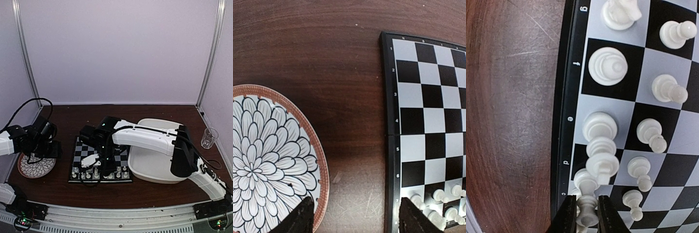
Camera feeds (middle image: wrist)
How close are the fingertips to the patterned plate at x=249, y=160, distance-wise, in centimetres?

15.9 cm

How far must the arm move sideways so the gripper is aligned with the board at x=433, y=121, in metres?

right 0.097 m

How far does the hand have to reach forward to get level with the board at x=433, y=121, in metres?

0.112 m

